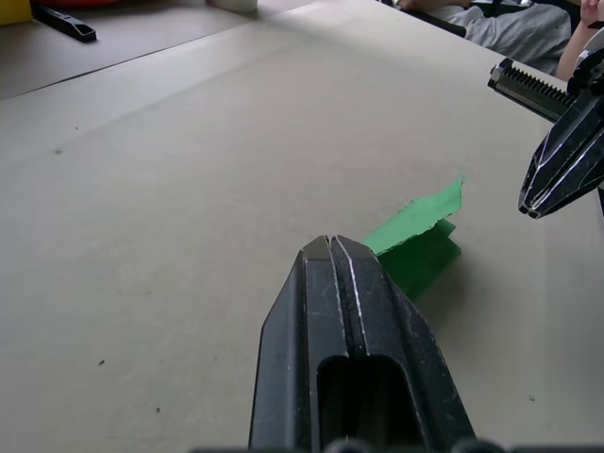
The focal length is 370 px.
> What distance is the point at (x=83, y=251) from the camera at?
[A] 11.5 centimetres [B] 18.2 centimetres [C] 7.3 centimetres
B
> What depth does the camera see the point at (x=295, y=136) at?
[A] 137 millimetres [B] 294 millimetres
B
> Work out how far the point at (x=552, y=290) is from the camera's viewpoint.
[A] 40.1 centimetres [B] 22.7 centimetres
B
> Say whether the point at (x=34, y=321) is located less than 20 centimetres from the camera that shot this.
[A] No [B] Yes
B
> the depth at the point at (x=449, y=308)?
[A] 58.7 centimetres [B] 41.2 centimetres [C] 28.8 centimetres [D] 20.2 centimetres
D
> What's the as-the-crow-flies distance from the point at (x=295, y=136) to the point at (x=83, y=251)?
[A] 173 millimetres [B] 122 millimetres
A
